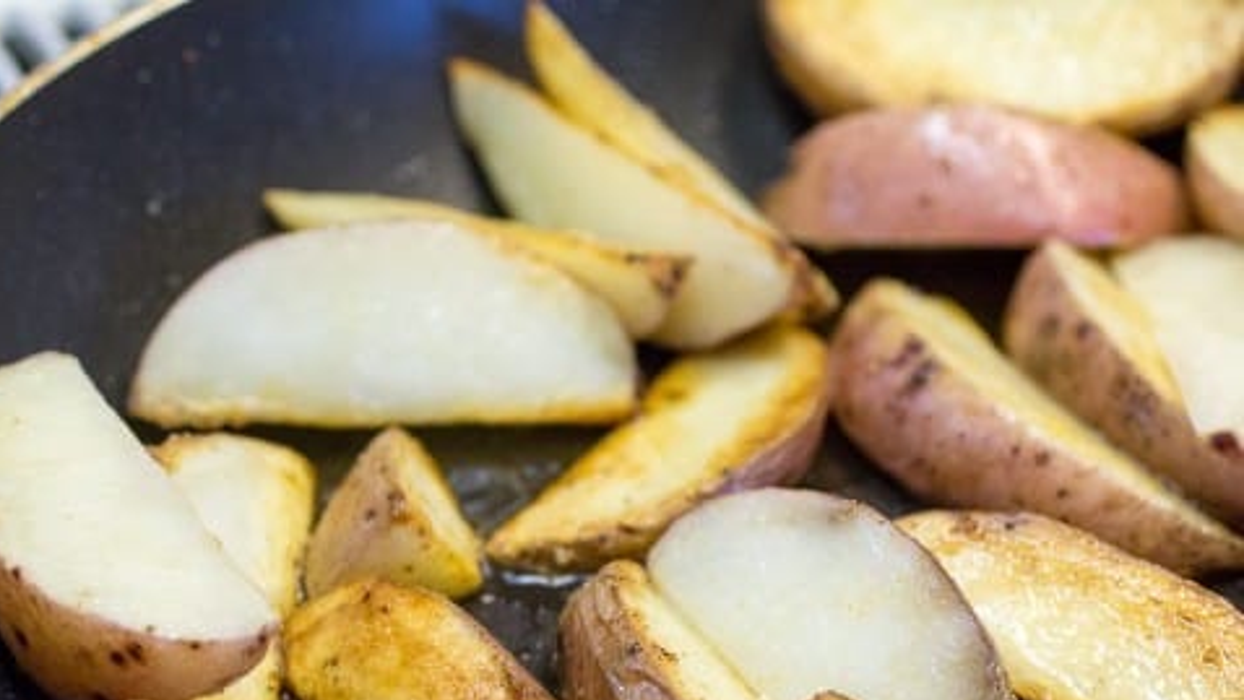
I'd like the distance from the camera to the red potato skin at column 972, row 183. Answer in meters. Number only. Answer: 0.418
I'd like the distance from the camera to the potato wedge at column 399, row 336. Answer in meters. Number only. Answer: 0.398
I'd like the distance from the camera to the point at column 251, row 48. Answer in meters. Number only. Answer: 0.428
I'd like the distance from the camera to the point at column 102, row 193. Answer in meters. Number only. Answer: 0.410
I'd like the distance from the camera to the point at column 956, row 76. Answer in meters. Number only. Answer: 0.445
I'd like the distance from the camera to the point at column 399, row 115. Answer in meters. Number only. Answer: 0.442
